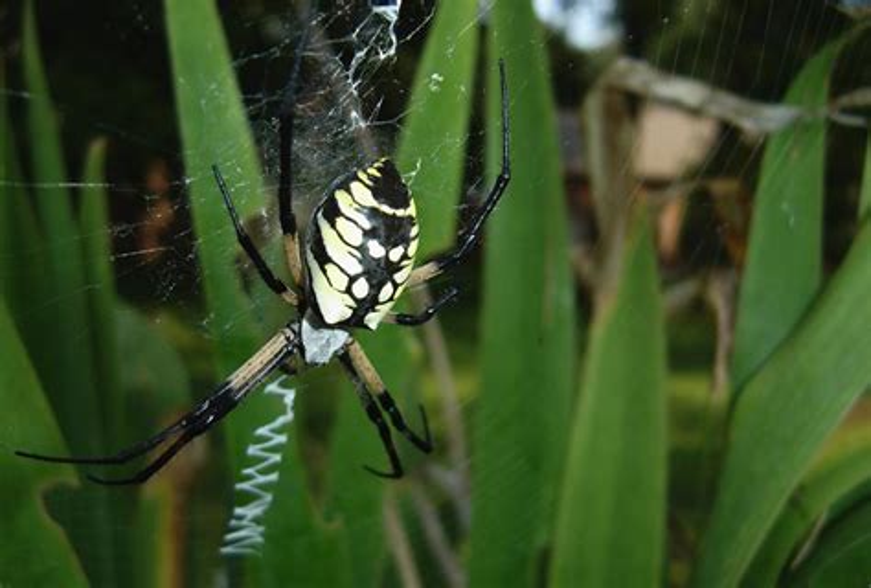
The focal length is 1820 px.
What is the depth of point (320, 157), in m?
0.23
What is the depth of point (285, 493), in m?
0.21
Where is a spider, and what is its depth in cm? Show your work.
Location: (329, 294)
Endpoints: (142, 482), (506, 85)
Size in the image = sqrt((506 - 142)^2 + (482 - 85)^2) = 539 px
Physical size: about 6.1 cm
Depth = focal length * physical size / size in the image = 1820 * 6.1 / 539 = 20.6 cm
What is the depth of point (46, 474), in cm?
19.4
